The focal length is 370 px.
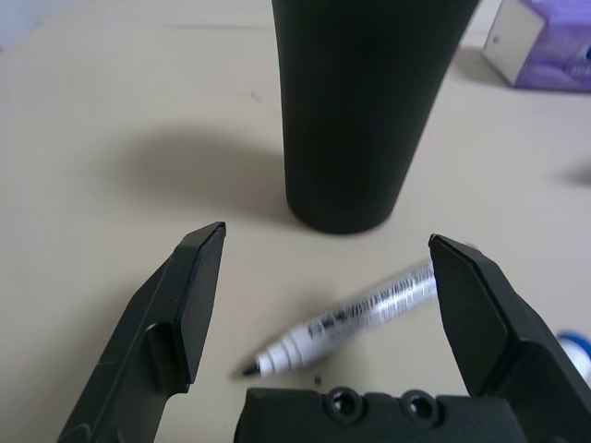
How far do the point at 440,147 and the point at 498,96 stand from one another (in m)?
0.111

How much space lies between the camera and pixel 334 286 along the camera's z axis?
18.3cm

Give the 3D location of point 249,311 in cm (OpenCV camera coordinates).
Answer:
(-2.1, 4.2, 17.2)

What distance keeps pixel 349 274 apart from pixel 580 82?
0.303 metres

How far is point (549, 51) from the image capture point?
30.4 centimetres

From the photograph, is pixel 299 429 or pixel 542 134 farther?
pixel 542 134

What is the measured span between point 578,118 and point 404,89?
25.8 centimetres

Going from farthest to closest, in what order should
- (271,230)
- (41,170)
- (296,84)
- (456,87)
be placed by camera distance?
1. (456,87)
2. (41,170)
3. (271,230)
4. (296,84)

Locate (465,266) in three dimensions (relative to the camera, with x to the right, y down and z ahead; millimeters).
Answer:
(48, 12, 101)

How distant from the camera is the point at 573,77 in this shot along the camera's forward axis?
31.9 cm

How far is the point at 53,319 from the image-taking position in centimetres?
16.7

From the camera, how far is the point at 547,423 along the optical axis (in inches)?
2.85

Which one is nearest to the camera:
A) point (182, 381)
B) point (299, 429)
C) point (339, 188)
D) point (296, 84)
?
point (299, 429)

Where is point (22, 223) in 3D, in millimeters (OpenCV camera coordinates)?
(-159, 0, 211)

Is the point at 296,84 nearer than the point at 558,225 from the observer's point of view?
Yes

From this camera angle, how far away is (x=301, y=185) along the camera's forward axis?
0.597ft

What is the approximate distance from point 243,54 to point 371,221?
286 mm

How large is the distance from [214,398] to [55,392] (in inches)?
2.52

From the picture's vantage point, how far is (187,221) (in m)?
0.214

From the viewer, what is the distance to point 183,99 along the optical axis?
32.0 cm

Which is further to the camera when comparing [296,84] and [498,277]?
[296,84]

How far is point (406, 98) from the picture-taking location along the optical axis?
0.139 meters

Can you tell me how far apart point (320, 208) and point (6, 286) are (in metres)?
0.162
